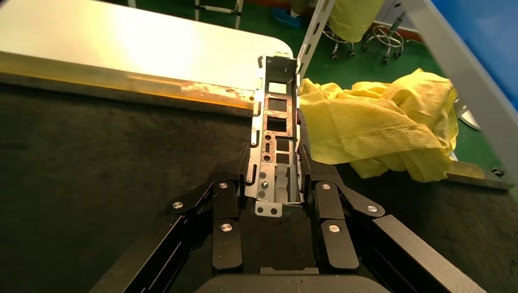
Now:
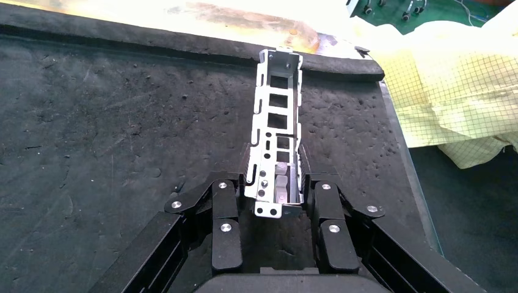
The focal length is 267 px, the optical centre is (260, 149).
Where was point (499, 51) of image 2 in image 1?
[376, 108]
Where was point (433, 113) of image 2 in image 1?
[341, 144]
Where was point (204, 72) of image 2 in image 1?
[203, 120]
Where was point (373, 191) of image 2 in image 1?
hidden
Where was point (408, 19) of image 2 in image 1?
[389, 60]
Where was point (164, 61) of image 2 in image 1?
[183, 115]
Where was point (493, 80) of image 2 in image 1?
[372, 125]
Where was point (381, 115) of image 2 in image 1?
hidden
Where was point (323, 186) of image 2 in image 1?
on the gripper
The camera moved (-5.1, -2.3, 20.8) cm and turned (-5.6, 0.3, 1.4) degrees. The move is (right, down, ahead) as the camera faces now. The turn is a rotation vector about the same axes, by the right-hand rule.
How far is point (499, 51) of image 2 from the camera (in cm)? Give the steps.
Match in image 1: (376, 108)
Lens distortion: small
Corrected for the turn = (376, 108) rotated by (5.6, -0.3, -1.4) degrees = (375, 78)
Disparity in x = 375 - 499 = -124 px
Pixels from centre = 375 - 260 = 115 px
Depth = (focal length * move right - pixels from centre * move ahead) / disparity = (267 * (-5.1) - 115 * 20.8) / (-124) = (-1361.7 - 2392) / (-124) = -3753.7 / (-124) = 30.3 cm
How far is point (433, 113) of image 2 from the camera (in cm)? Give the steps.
Match in image 1: (341, 144)
Lens distortion: small
Corrected for the turn = (341, 144) rotated by (5.6, -0.3, -1.4) degrees = (340, 116)
Disparity in x = 340 - 433 = -93 px
Pixels from centre = 340 - 260 = 80 px
Depth = (focal length * move right - pixels from centre * move ahead) / disparity = (267 * (-5.1) - 80 * 20.8) / (-93) = (-1361.7 - 1664) / (-93) = -3025.7 / (-93) = 32.5 cm
